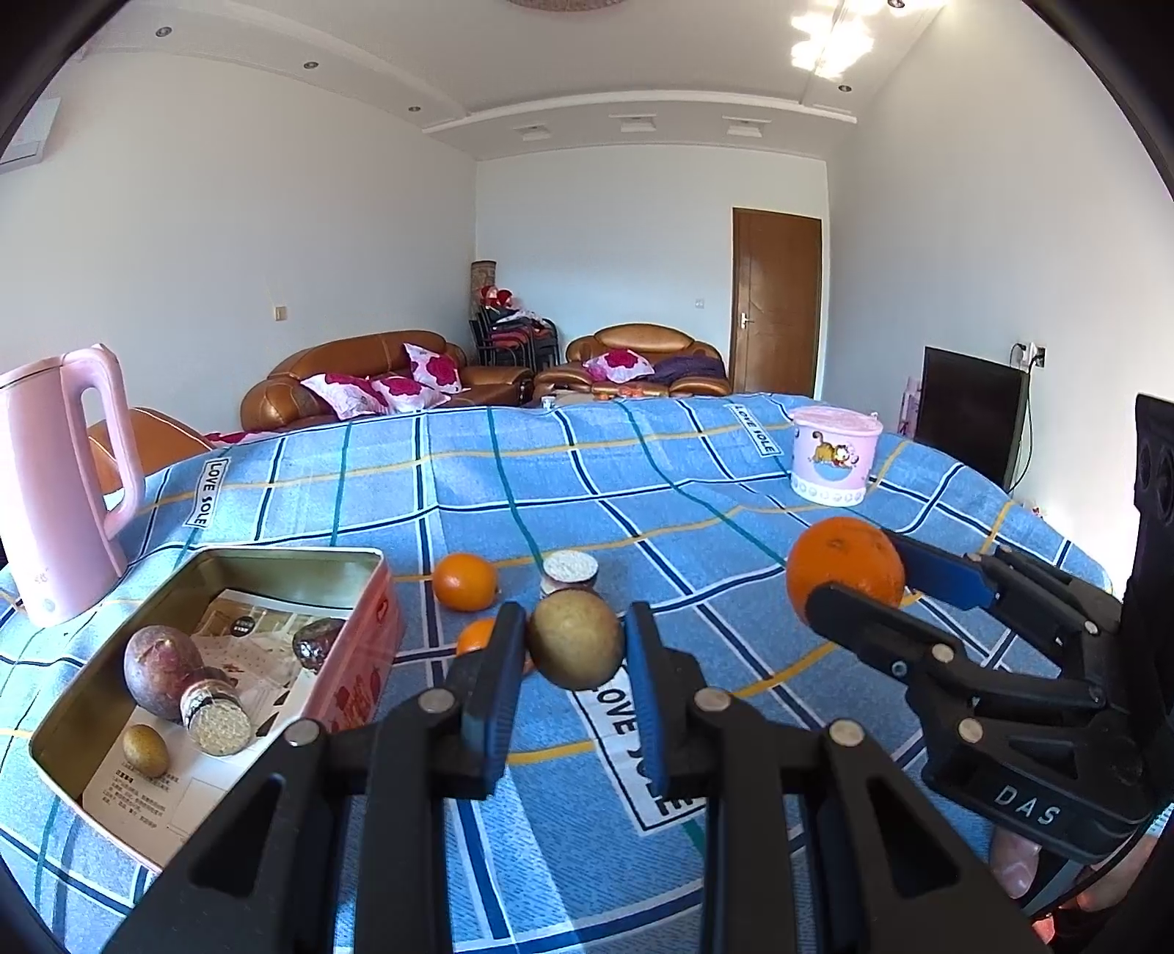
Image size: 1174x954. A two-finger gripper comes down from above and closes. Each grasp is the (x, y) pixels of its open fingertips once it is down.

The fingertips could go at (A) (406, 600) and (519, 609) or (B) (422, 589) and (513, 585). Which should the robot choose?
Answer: B

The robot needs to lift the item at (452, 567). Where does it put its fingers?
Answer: [[415, 586], [522, 597]]

